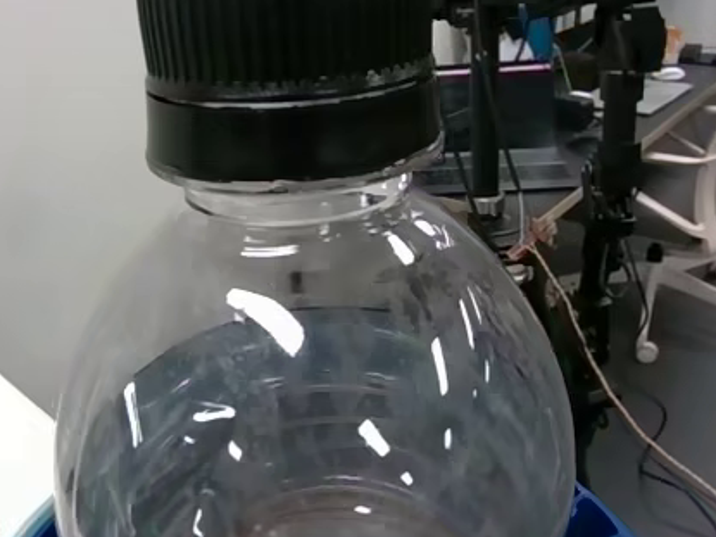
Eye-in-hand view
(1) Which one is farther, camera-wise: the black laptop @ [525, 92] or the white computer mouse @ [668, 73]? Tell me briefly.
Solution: The white computer mouse sits farther back.
